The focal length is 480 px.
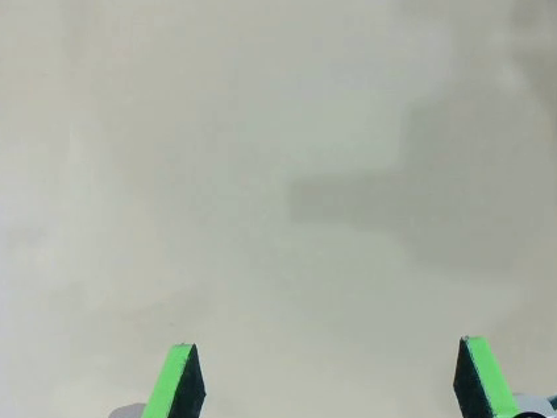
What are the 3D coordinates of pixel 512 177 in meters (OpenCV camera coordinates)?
(0.141, -0.020, 0.264)

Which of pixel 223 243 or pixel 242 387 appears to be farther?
pixel 242 387

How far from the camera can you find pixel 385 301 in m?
0.305

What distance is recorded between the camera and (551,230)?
26.7cm

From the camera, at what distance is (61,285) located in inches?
14.33

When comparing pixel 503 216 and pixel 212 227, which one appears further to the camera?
pixel 212 227

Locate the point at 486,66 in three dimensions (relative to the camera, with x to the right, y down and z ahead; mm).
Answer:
(119, -83, 251)

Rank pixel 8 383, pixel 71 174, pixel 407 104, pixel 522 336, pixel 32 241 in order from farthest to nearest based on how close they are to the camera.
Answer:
1. pixel 8 383
2. pixel 32 241
3. pixel 71 174
4. pixel 522 336
5. pixel 407 104

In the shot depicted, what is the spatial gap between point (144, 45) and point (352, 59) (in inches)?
5.32

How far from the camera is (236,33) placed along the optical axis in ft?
0.914

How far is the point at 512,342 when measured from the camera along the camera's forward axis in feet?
0.960

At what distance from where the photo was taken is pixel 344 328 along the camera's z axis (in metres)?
0.317

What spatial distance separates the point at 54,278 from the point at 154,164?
0.143 metres

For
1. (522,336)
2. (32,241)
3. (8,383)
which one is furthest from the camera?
(8,383)

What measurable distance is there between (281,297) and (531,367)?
18.7 cm

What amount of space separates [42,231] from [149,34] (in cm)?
17.8

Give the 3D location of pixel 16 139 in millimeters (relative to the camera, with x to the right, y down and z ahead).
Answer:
(-208, -55, 337)

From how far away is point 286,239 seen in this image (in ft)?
1.010

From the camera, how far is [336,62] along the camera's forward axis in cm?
27.0

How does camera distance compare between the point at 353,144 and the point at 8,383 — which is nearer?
the point at 353,144

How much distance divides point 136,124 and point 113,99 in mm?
25

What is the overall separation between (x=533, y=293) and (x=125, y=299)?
295 millimetres

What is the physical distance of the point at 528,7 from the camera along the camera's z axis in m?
0.235
